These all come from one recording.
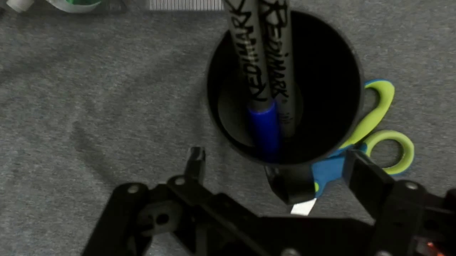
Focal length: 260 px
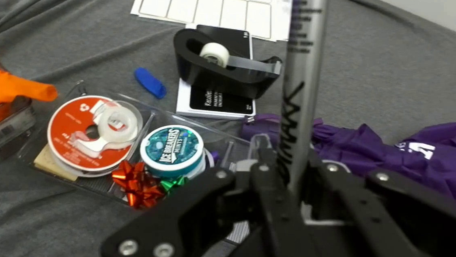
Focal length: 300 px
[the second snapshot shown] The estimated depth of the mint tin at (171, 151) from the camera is 0.365 metres.
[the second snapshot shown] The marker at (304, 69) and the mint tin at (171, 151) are 0.271 metres apart.
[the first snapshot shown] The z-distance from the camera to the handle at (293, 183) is 0.176 metres.
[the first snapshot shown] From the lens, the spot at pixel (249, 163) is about 0.235 metres away.
